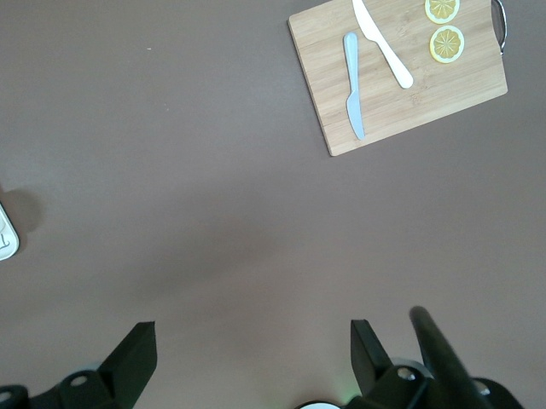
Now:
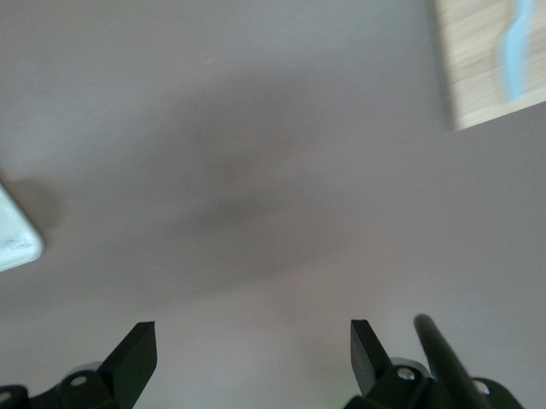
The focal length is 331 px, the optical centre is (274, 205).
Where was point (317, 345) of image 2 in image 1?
[247, 337]
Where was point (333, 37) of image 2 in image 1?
[247, 97]
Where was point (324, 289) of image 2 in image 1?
[250, 282]
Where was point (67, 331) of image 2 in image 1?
[24, 332]
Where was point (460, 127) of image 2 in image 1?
[332, 155]
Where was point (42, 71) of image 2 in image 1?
[46, 111]
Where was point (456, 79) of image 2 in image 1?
[325, 124]
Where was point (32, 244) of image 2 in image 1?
[9, 244]
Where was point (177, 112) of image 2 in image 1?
[141, 142]
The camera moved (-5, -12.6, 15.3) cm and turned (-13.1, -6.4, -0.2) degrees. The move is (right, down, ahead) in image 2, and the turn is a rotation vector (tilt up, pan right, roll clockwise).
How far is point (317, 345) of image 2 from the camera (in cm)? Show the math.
Same point in image 1: (247, 337)
Lens distortion: small
Corrected for the turn = (247, 337) rotated by (13.1, 6.4, 0.2) degrees = (284, 255)
Shift in y = 255 − 345 = -90 px
Pixels from centre = 255 − 205 = 50 px
Depth = (focal length × move down − pixels from centre × move ahead) ÷ shift = (331 × (-12.6) − 50 × 15.3) ÷ (-90) = (-4170.6 − 765) ÷ (-90) = -4935.6 ÷ (-90) = 54.8 cm
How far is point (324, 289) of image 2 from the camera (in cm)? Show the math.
Same point in image 1: (250, 282)
Lens distortion: small
Corrected for the turn = (250, 282) rotated by (13.1, 6.4, 0.2) degrees = (287, 205)
Shift in y = 205 − 289 = -84 px
Pixels from centre = 205 − 205 = 0 px
Depth = (focal length × move down − pixels from centre × move ahead) ÷ shift = (331 × (-12.6) − 0 × 15.3) ÷ (-84) = (-4170.6 − 0) ÷ (-84) = -4170.6 ÷ (-84) = 49.7 cm
